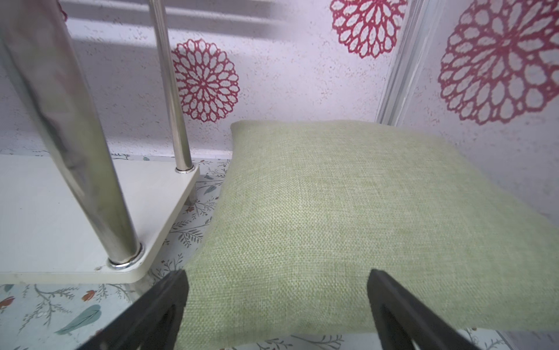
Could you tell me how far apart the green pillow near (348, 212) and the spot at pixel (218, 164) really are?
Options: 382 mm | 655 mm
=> 382 mm
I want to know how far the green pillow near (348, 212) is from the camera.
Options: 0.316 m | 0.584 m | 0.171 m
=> 0.171 m
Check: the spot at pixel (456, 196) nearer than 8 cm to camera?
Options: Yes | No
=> No
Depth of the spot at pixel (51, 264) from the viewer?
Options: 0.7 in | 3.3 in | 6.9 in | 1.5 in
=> 6.9 in
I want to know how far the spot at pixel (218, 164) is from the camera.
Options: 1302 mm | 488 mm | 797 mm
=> 488 mm
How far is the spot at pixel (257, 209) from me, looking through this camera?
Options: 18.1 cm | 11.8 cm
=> 18.1 cm
